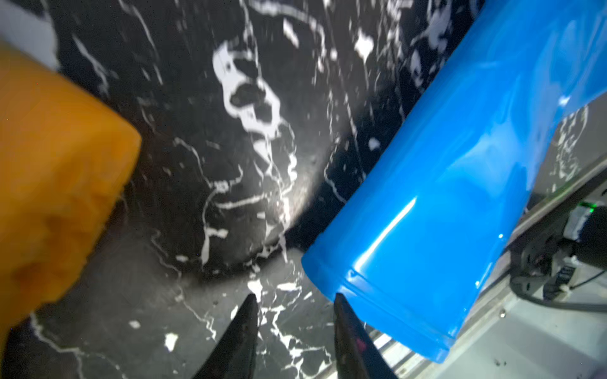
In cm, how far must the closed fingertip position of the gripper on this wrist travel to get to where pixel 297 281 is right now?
3.7

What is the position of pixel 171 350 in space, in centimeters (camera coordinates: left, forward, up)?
(6.6, 11.2, -8.2)

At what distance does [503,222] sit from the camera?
0.404 ft

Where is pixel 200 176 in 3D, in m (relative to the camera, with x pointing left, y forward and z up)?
(0.045, 0.101, 0.004)

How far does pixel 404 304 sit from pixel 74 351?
0.160 meters

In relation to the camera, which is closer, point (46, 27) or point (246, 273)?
point (46, 27)

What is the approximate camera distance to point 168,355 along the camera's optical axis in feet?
0.367

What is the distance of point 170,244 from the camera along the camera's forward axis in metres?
0.102

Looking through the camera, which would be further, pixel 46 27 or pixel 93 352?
pixel 93 352

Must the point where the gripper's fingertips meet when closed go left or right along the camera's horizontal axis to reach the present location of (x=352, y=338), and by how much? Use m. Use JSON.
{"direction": "right", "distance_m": 0.018}

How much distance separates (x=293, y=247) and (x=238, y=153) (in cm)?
5.9

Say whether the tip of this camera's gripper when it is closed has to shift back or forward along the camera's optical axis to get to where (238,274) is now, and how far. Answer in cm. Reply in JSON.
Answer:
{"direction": "forward", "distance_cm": 2.1}

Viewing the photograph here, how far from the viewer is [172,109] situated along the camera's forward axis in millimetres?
92

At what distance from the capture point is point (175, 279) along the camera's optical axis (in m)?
0.106

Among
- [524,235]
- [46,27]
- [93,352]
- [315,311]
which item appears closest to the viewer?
[46,27]

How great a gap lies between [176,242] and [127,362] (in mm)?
63

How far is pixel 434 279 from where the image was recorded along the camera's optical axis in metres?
0.116

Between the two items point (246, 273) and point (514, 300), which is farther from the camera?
point (514, 300)

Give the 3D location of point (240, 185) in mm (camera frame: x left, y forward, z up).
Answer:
(28, 108, 0)

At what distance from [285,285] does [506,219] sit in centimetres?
13.5

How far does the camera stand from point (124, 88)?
0.085 m

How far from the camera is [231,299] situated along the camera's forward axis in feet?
0.388

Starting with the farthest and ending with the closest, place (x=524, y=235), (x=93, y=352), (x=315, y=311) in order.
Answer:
(x=524, y=235) → (x=315, y=311) → (x=93, y=352)

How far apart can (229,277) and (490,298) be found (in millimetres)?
264

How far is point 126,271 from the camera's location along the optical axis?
9.7 centimetres

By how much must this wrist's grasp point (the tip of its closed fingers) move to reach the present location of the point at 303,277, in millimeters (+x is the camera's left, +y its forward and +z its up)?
(-4, 37, -4)

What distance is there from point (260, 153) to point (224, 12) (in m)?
0.059
